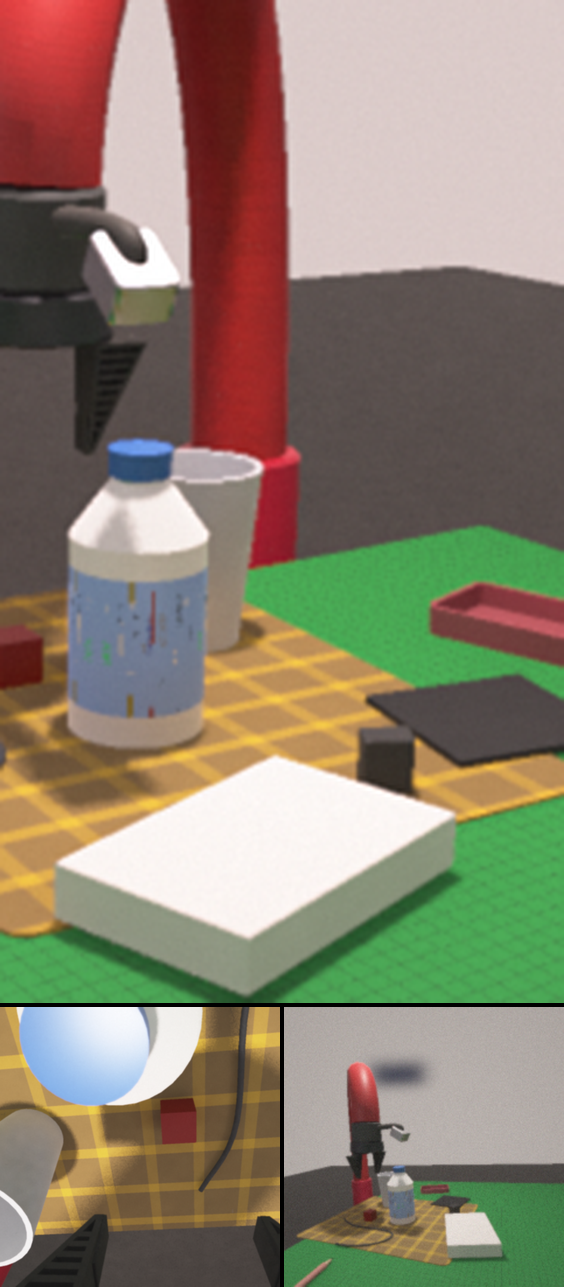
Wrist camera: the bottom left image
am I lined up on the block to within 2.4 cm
Yes

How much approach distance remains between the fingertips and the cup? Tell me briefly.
Roughly 3.4 cm ahead of the tips.

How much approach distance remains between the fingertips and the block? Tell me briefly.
Estimated 9.2 cm.

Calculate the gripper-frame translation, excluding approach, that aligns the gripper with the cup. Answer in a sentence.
Shift 8.6 cm left and 0.2 cm up.

